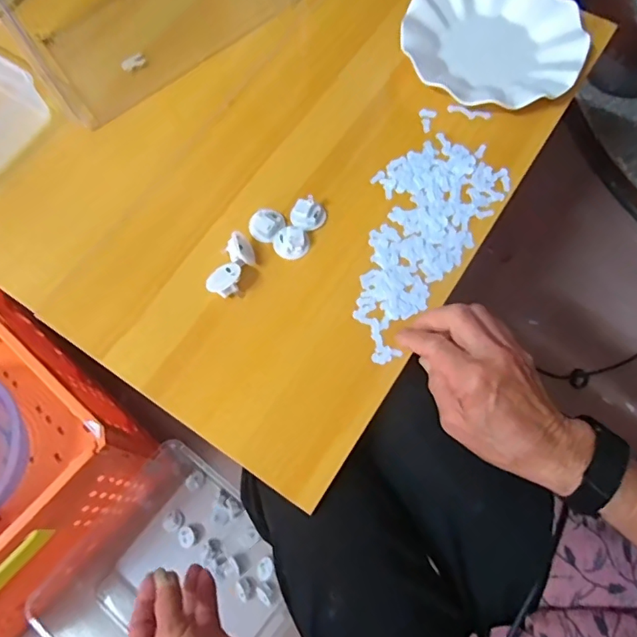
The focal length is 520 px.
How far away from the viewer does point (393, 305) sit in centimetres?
45.3

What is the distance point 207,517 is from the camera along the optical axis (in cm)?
85.6

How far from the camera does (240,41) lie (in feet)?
1.88

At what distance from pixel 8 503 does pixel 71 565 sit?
0.579 feet

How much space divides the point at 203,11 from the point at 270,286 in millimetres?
365

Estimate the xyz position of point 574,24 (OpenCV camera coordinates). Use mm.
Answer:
(269, -309, 546)

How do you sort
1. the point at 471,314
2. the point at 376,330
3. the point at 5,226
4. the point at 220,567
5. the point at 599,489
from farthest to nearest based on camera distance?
1. the point at 220,567
2. the point at 5,226
3. the point at 376,330
4. the point at 471,314
5. the point at 599,489

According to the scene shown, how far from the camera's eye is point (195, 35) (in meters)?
0.57

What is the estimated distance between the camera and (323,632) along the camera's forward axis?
396 millimetres

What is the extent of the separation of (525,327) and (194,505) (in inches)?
26.29

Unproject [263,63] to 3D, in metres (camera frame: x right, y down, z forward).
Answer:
(-0.059, -0.274, 0.559)

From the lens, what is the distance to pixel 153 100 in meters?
0.55

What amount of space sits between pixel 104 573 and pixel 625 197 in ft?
4.00

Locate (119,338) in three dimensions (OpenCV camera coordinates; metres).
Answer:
(-0.174, 0.018, 0.455)

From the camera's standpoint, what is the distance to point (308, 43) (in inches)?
22.65

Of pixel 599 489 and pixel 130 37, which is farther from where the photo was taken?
pixel 130 37

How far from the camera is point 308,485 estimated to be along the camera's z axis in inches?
16.00

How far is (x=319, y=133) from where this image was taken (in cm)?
52.8

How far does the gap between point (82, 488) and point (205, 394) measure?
0.36 meters

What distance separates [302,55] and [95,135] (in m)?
0.24

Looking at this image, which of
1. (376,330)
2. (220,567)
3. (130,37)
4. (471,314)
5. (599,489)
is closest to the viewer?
(599,489)

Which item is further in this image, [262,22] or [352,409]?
[262,22]

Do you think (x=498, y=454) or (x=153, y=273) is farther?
(x=153, y=273)
